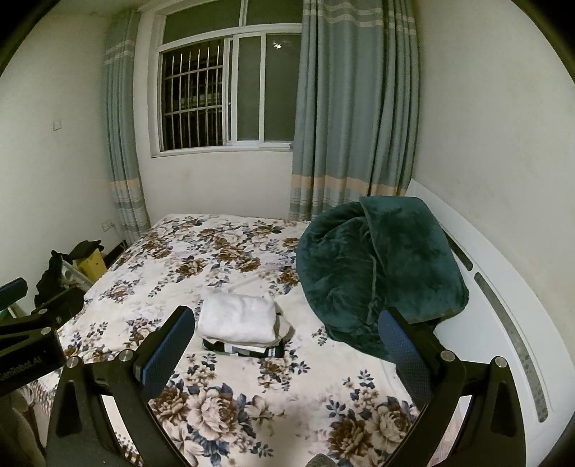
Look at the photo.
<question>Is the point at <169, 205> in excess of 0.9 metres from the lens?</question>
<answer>Yep.</answer>
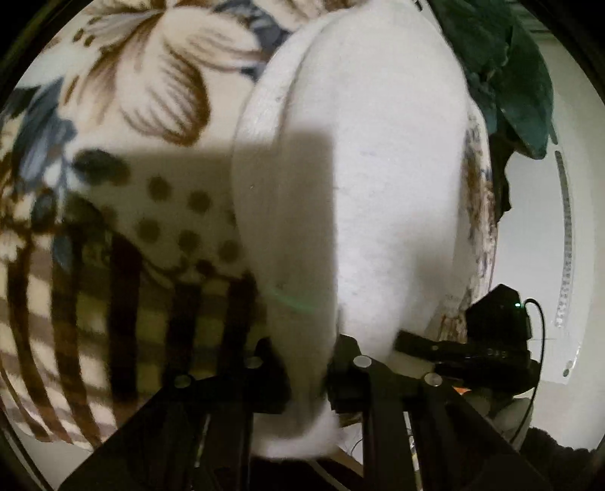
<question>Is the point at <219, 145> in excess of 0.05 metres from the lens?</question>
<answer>Yep.</answer>
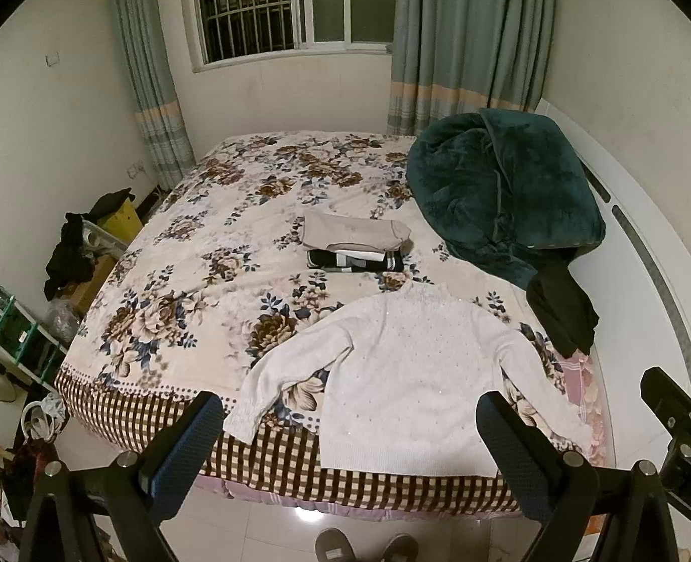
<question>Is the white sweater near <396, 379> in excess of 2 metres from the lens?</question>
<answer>Nope.</answer>
